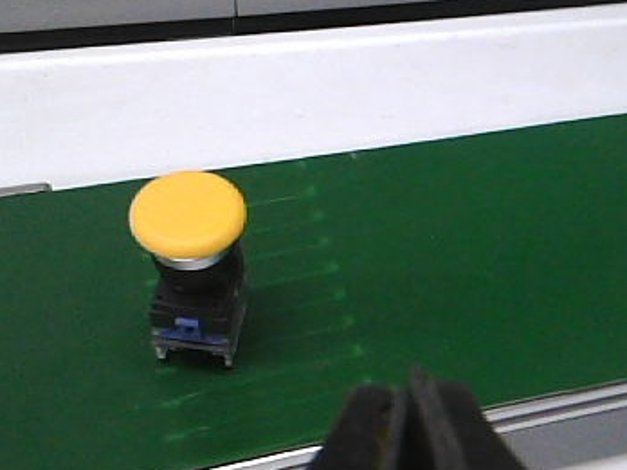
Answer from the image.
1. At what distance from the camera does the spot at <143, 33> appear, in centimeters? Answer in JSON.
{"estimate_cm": 58.4}
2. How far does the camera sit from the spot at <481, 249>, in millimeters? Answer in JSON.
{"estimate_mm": 386}
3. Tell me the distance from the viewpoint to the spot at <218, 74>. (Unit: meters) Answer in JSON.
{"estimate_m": 0.563}
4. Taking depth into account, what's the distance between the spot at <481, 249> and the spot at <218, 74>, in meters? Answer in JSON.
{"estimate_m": 0.246}
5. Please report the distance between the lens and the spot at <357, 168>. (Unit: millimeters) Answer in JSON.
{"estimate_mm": 416}
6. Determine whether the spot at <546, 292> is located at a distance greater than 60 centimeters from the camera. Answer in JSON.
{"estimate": false}
